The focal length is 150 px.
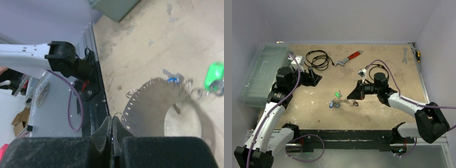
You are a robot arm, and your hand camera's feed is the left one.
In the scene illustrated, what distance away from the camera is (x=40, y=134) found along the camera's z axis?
0.657 meters

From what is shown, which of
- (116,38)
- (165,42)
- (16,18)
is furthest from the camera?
(16,18)

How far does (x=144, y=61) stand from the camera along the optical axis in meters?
0.368

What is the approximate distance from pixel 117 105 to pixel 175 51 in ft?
0.603

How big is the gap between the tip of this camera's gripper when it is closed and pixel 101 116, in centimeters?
27.1

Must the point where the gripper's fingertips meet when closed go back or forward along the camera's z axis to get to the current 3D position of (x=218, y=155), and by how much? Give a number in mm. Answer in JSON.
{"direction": "forward", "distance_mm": 53}

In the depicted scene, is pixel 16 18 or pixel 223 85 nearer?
pixel 223 85

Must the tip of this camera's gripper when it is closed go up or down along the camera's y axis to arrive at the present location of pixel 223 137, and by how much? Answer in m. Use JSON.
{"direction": "down", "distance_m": 0.047}

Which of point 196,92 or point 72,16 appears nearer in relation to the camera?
point 196,92

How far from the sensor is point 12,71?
1659 millimetres

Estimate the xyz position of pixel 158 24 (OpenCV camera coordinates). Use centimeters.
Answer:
(11.6, -14.8, 37.7)

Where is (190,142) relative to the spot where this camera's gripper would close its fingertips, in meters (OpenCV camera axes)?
(0.017, -0.015, -0.115)

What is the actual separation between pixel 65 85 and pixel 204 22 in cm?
52.4

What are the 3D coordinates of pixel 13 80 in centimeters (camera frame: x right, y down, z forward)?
(-101.2, -4.1, 156.6)

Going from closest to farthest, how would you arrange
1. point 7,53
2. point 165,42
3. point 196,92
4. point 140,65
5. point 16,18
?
point 196,92 < point 165,42 < point 140,65 < point 7,53 < point 16,18

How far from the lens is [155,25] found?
385 mm

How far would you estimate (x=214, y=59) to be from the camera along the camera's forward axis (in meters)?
0.250

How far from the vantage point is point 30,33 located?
0.690 m

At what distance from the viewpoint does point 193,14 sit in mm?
313

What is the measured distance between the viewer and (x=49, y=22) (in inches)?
26.19

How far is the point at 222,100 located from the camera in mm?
221

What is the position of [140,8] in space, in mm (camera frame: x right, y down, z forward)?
(86, -230, 460)

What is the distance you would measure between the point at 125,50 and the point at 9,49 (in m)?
0.315

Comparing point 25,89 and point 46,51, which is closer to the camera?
point 46,51

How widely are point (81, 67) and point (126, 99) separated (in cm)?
19.1

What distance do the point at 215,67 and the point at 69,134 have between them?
1.417 ft

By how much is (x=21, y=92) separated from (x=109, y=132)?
1.864 m
